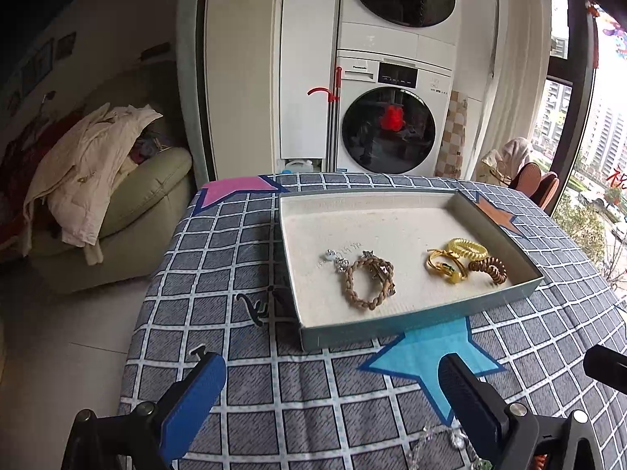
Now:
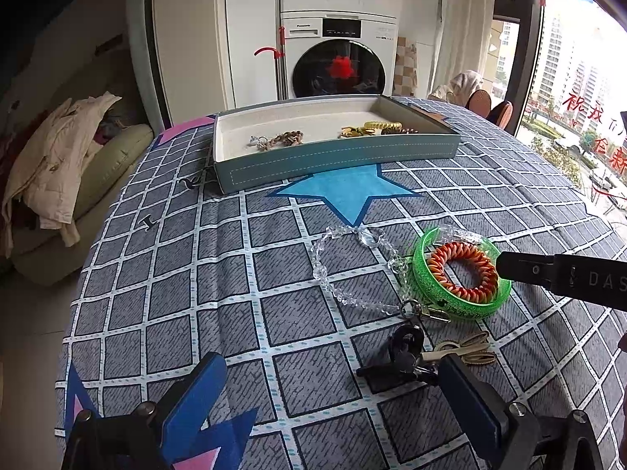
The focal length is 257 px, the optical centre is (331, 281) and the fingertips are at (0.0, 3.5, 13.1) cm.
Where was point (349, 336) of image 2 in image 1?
out of view
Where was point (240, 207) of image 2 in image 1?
[328, 383]
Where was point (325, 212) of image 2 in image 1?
[422, 402]
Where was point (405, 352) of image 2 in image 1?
out of view
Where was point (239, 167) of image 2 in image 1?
[328, 331]
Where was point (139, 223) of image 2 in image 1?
[191, 354]
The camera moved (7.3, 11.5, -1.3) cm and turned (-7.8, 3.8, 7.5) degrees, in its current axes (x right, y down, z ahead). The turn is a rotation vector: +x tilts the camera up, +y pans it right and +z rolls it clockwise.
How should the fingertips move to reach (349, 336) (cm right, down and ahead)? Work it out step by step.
Same point in image 1: out of view, so can't triangulate
Estimated depth ≈ 13.8 cm
Right of the camera = (x - centre x) · depth / focal length = (349 - 331) · 13.8 / 257 = 1.0 cm
Down from the camera = (y - centre y) · depth / focal length = (336 - 281) · 13.8 / 257 = 3.0 cm
Offset = (right, down, depth) - fingertips = (1.0, 3.0, 13.8) - (0.0, 3.5, 13.1) = (1.0, -0.5, 0.7) cm
Between the fingers? maybe
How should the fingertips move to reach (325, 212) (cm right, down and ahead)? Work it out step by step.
Same point in image 1: (422, 402)
Lens distortion: too large to triangulate
Estimated depth ≈ 20.2 cm
Right of the camera = (x - centre x) · depth / focal length = (325 - 331) · 20.2 / 257 = -0.5 cm
Down from the camera = (y - centre y) · depth / focal length = (212 - 281) · 20.2 / 257 = -5.4 cm
Offset = (right, down, depth) - fingertips = (-0.5, -5.4, 20.2) - (0.0, 3.5, 13.1) = (-0.5, -8.9, 7.1) cm
Between the fingers? no
